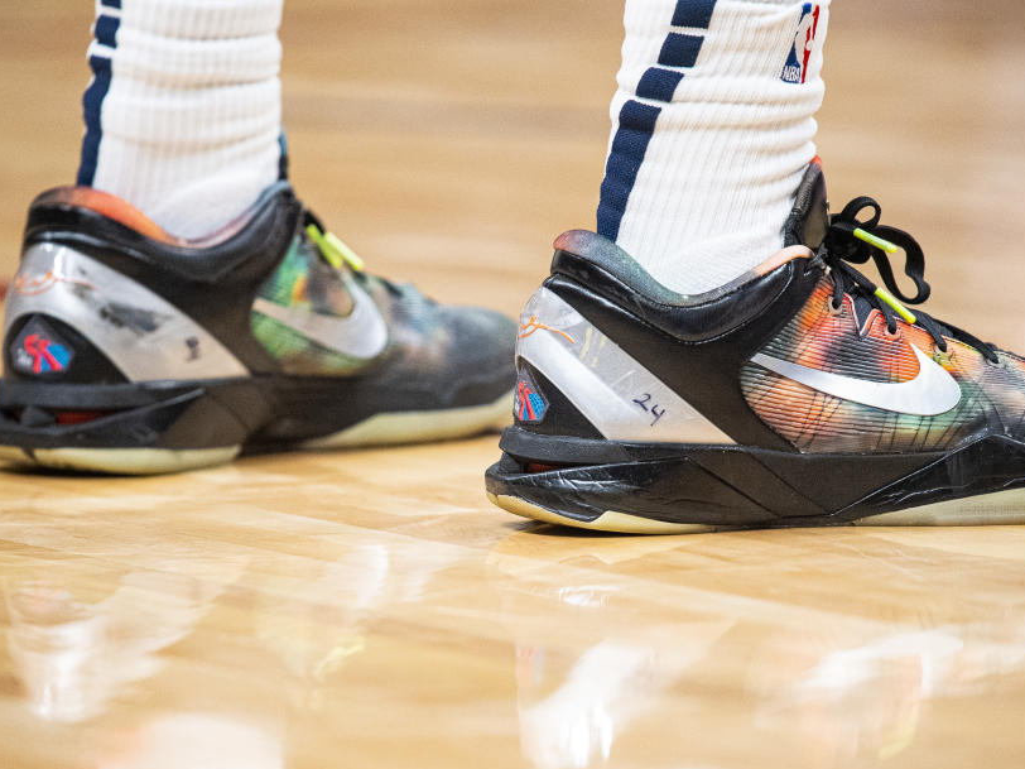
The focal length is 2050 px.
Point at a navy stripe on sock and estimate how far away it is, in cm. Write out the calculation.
Position in the image: (97, 97)
Edges: (85, 184), (110, 0)
Size in pixels = sqrt((110 - 85)^2 + (184 - 0)^2) = 186 px
Actual size: about 9.3 cm
Depth = focal length * actual size / size in pixels = 2050 * 9.3 / 186 = 102.5 cm
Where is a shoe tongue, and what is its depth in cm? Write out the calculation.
Position in the image: (809, 210)
Edges: (803, 244), (817, 158)
Size in pixels = sqrt((817 - 803)^2 + (244 - 158)^2) = 87 px
Actual size: about 3.8 cm
Depth = focal length * actual size / size in pixels = 2050 * 3.8 / 87 = 89.5 cm
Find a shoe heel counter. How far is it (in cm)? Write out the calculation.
Position in the image: (101, 326)
Edges: (8, 298), (245, 369)
Size in pixels = sqrt((245 - 8)^2 + (369 - 298)^2) = 247 px
Actual size: about 11.9 cm
Depth = focal length * actual size / size in pixels = 2050 * 11.9 / 247 = 98.8 cm
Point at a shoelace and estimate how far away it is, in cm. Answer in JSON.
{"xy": [889, 298], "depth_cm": 91.7}
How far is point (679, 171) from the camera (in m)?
0.876
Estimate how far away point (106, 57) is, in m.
1.016
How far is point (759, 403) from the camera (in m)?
0.870
